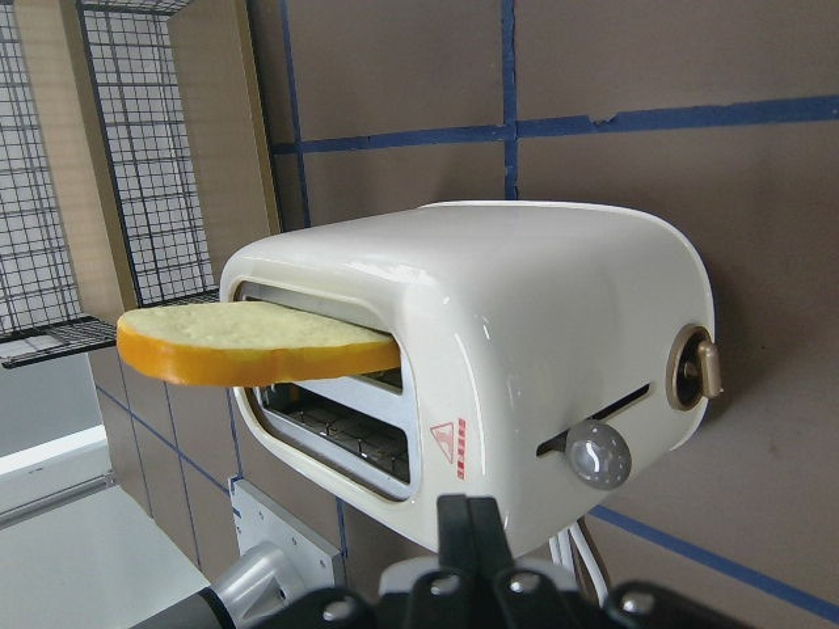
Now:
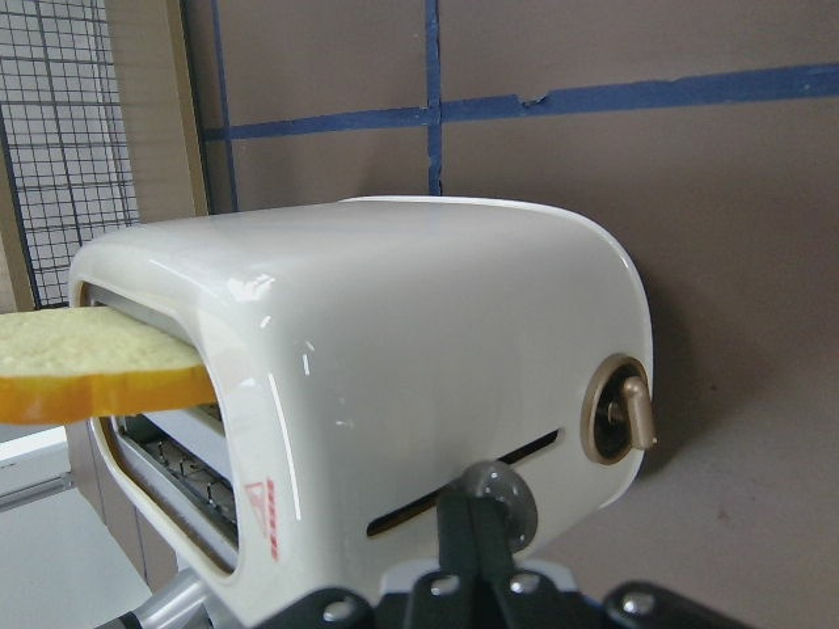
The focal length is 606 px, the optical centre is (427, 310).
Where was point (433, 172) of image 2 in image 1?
[509, 180]
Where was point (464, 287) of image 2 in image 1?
[581, 274]
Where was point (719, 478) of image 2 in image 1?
[768, 421]
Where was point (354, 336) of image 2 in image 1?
[516, 312]
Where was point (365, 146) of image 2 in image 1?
[442, 158]
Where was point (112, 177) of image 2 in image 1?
[178, 189]
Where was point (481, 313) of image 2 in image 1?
[596, 294]
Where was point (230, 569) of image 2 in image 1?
[398, 499]
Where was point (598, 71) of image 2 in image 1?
[660, 97]
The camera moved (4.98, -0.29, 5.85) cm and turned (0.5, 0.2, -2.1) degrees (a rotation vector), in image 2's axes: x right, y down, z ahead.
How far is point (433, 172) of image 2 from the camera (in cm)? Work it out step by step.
Same point in image 1: (509, 180)
Lens distortion: small
Without the rotation = (509, 180) rotated by (-0.5, -0.2, 2.1) degrees = (511, 189)
Shift in x = 511 − 433 = 78 px
Pixels from centre = 511 − 427 = 84 px
Depth = (focal length × move right − pixels from centre × move ahead) ÷ shift = (606 × 4.98 − 84 × 5.85) ÷ 78 = (3017.88 − 491.4) ÷ 78 = 2526.48 ÷ 78 = 32.4 cm
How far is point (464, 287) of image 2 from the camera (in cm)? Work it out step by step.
Same point in image 1: (581, 274)
Lens distortion: small
Without the rotation = (581, 274) rotated by (-0.5, -0.2, 2.1) degrees = (580, 285)
Shift in x = 580 − 464 = 116 px
Pixels from centre = 580 − 427 = 153 px
Depth = (focal length × move right − pixels from centre × move ahead) ÷ shift = (606 × 4.98 − 153 × 5.85) ÷ 116 = (3017.88 − 895.05) ÷ 116 = 2122.83 ÷ 116 = 18.3 cm
